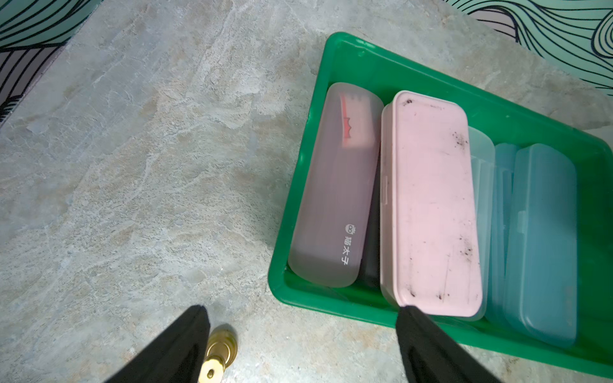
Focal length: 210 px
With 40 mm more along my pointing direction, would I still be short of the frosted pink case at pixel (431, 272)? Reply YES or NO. YES
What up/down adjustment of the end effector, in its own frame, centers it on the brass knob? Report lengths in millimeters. 105 mm down
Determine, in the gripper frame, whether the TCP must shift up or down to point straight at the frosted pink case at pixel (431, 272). Down
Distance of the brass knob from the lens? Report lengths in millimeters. 183 mm
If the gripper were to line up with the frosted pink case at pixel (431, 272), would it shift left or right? Right
